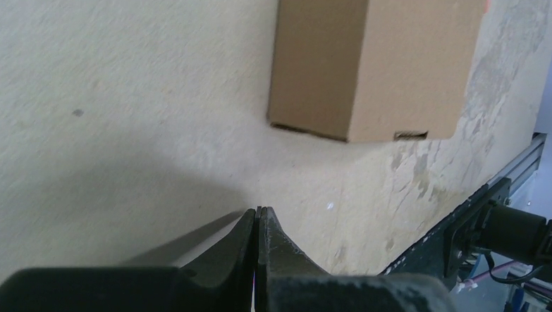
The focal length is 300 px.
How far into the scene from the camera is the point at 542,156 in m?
0.57

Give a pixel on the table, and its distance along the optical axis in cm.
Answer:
[114, 96], 10.6 cm

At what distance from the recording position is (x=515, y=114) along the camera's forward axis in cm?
42.9

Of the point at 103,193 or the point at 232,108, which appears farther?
the point at 232,108

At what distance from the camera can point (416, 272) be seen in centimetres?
32.1

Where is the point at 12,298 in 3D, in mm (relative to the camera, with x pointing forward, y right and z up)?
(31, -28, -15)

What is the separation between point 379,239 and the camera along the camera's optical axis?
0.842ft

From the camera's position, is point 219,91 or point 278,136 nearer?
point 219,91

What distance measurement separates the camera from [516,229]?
1.152ft

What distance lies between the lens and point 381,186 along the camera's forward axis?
237 mm

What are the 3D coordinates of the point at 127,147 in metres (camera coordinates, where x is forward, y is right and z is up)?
(0.113, -0.055, 0.003)

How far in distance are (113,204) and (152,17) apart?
0.07 meters

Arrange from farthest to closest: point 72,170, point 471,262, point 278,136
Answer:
point 471,262
point 278,136
point 72,170

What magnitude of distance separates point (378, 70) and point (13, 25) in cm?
11.7

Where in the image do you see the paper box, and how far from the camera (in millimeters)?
[368, 60], 110 millimeters

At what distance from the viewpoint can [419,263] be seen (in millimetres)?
321

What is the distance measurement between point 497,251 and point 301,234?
12.57 inches

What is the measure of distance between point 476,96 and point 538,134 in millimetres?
373

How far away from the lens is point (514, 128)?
1.466 ft
